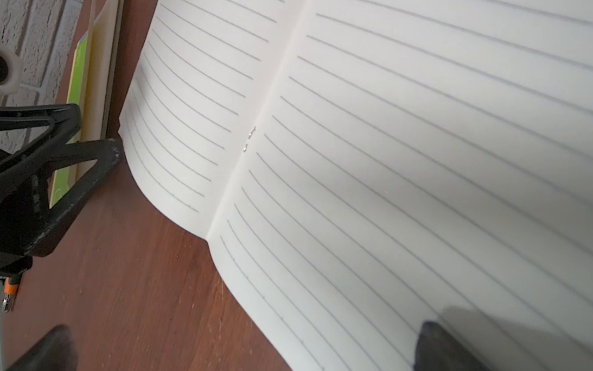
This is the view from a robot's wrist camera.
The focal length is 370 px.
The surface at (393, 205) and the surface at (212, 108): which one is nearer to the camera?
I'd say the surface at (393, 205).
distance the surface at (393, 205) and the surface at (223, 365)
(in centimeters)
Approximately 10 cm.
Which is the more faraway one, the surface at (412, 291) or the surface at (112, 159)?
I think the surface at (112, 159).
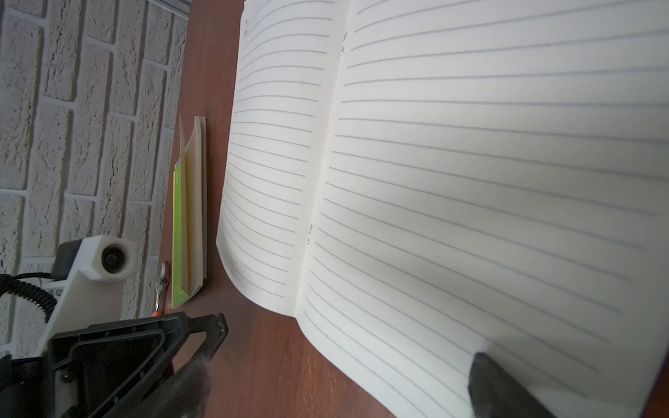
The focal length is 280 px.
The surface at (564, 344) and the surface at (287, 287): which one is nearer to the camera?
I'd say the surface at (564, 344).
distance the surface at (409, 285) and the surface at (444, 108)
(in centimeters)
Approximately 7 cm.
Which is the more faraway one, the surface at (105, 122) or the surface at (394, 344)?
I think the surface at (105, 122).
